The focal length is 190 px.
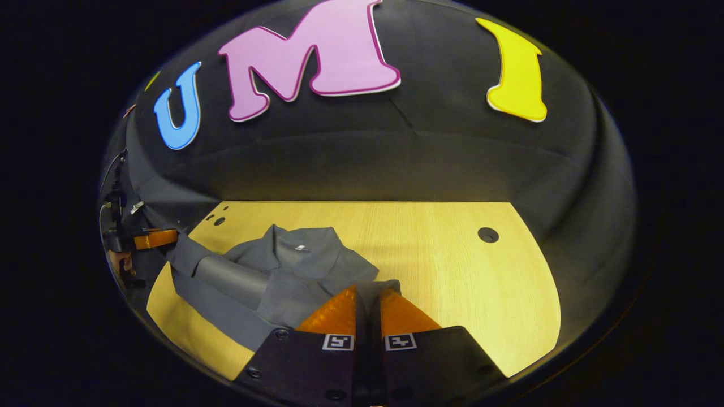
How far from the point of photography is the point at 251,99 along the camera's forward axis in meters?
0.251

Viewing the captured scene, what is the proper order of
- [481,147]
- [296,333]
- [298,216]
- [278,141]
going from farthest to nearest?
[298,216], [278,141], [481,147], [296,333]

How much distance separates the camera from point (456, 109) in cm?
24.4

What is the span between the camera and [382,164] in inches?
14.85

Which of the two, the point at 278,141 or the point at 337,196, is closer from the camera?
the point at 278,141

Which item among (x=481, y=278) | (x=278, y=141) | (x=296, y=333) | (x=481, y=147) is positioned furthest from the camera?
(x=278, y=141)

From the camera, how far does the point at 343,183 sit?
0.443m

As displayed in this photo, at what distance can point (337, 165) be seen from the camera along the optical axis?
1.294 ft

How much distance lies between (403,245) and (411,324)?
11.20 inches

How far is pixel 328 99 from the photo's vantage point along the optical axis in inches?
10.29

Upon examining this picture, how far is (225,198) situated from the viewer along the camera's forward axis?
58.0 cm

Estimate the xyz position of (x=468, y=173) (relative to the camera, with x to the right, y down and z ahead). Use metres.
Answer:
(0.240, -0.090, 0.360)

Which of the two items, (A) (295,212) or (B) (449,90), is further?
(A) (295,212)

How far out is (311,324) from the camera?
0.082 m

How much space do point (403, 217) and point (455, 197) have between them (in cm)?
15.5

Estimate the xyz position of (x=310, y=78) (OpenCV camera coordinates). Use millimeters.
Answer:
(-91, -254, 225)

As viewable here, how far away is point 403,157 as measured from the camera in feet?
1.163

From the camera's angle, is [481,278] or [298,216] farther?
[298,216]

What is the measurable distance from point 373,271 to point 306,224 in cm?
23.3

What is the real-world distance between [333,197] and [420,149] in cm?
27.5

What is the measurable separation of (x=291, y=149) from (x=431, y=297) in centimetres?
43.1

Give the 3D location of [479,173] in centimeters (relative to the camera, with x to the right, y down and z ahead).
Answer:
(27.1, -9.2, 35.1)

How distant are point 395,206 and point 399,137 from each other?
8.22 inches
